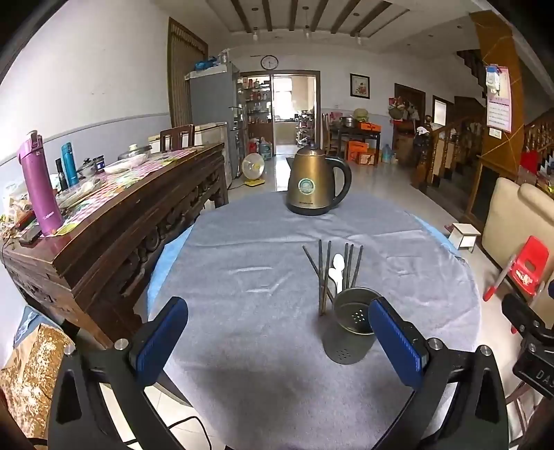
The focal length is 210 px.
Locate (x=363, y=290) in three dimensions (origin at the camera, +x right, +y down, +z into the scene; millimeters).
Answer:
(124, 75, 278)

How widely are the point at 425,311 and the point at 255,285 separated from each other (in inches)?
14.14

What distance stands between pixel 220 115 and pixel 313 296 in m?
2.933

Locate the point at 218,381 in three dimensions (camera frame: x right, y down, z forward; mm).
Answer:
(-85, 212, 253)

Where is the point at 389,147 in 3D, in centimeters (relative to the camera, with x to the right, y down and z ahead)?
(262.4, -208.8, 413.6)

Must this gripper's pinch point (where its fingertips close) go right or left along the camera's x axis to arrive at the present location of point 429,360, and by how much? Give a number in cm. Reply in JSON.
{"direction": "right", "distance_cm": 5.9}

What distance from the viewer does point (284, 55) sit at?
10.733 feet

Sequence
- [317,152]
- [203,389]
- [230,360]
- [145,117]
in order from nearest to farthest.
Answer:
[203,389], [230,360], [317,152], [145,117]

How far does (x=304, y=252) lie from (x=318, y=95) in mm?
4566

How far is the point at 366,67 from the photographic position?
325.7 centimetres

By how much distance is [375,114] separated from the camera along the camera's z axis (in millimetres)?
3858

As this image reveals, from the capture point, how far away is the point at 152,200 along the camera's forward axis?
46.7 centimetres

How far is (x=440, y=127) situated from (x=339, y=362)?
3.573 m

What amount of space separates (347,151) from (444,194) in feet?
7.465

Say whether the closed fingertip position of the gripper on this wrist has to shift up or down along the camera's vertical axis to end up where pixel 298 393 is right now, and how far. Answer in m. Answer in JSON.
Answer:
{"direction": "down", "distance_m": 0.183}

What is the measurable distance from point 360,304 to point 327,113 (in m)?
4.743

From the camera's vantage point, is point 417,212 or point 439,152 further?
point 439,152

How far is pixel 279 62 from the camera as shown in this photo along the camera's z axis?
337.2 cm

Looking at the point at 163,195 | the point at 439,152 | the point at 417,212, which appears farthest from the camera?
the point at 439,152

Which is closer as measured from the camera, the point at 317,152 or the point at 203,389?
the point at 203,389

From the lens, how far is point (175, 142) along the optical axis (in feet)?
4.330

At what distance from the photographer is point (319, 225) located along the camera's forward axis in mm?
630

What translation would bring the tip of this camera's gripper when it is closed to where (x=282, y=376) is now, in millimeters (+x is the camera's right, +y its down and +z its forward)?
(9, 169, 133)

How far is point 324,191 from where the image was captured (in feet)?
2.150

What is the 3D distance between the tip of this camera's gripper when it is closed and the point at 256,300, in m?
0.279

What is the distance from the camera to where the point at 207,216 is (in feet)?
2.284
